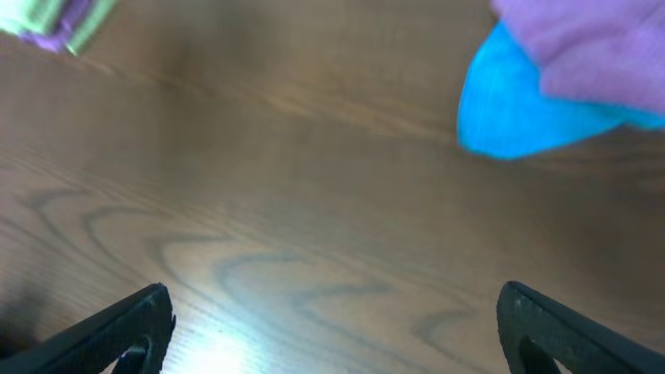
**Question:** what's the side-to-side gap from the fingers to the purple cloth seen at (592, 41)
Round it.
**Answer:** 29 centimeters to the right

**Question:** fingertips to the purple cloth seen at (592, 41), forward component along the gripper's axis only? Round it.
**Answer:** 33 centimeters

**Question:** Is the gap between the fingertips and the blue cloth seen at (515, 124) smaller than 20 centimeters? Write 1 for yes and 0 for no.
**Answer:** 0

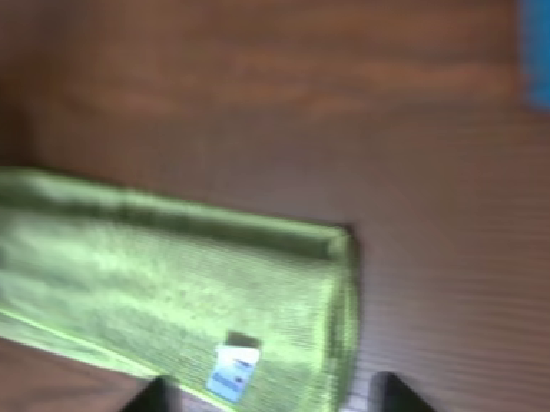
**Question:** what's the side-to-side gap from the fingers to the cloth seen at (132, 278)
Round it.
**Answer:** 9 centimeters to the left

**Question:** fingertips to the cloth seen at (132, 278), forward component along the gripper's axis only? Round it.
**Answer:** 18 centimeters

